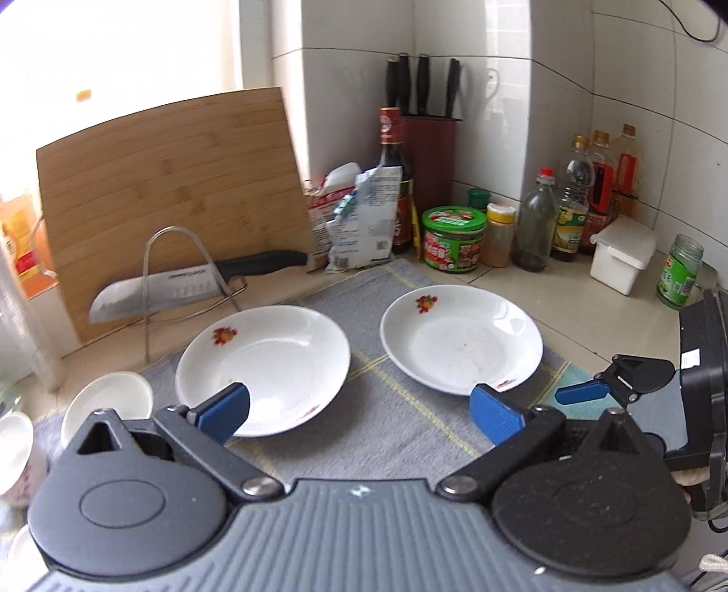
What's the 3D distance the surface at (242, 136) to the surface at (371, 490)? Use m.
0.446 m
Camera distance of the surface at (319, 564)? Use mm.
40 mm
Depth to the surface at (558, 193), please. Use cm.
51.1 cm
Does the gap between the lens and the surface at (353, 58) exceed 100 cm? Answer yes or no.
No
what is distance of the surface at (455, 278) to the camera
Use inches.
19.9 in
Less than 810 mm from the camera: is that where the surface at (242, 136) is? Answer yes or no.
Yes
